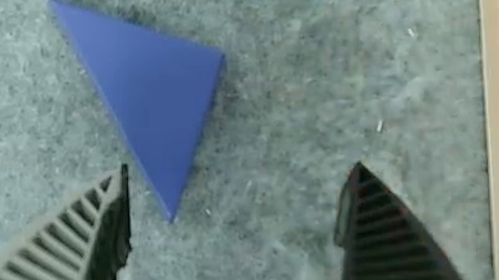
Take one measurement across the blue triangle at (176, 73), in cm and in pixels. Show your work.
Real size ~ 3.3 cm
Endpoints: (111, 110), (220, 50)
Size in pixels = sqrt((220 - 111)**2 + (110 - 50)**2) = 124 px
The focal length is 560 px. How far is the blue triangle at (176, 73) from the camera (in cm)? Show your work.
Depth = focal length * real size / size in pixels = 560 * 3.3 / 124 = 14.9 cm
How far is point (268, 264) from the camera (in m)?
0.162
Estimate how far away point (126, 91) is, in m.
0.146
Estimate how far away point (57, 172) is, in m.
0.154
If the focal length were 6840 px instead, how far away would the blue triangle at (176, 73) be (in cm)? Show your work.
Depth = focal length * real size / size in pixels = 6840 * 3.3 / 124 = 182.0 cm
